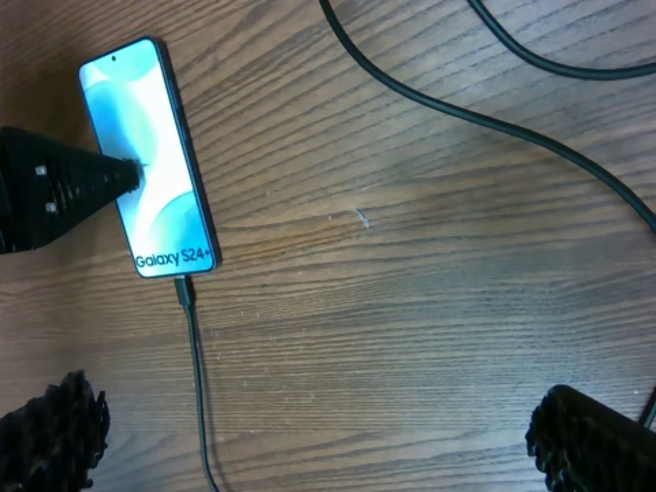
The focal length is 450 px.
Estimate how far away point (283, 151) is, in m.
0.275
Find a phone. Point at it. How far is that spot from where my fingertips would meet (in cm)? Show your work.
Where the fingertips would meet: pixel (328, 407), depth ~ 9.5 cm
Phone: pixel (129, 79), depth ~ 29.2 cm
Ahead = object depth - fingertip depth = 29.2 - 9.5 = 19.7 cm
Right of the fingertips ~ -13.3 cm
Down from the fingertips ~ -14.4 cm
Total distance = sqrt(ahead**2 + right**2 + down**2) = sqrt(19.7**2 + (-13.3)**2 + (-14.4)**2) = 27.8 cm
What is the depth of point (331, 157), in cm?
26.5
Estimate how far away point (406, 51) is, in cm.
23.5
